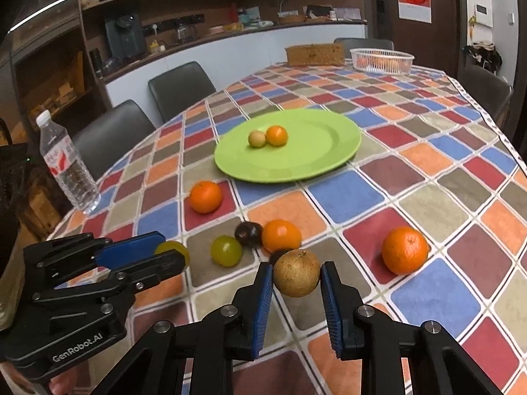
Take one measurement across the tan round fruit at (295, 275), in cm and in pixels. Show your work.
Actual size ≈ 2.6 cm
Edge pixels: (295, 297), (297, 249)
Size in the image = √((297 − 295)² + (297 − 249)²) = 48 px
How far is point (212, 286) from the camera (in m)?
0.188
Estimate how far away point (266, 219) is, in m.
0.240
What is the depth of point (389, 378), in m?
0.044
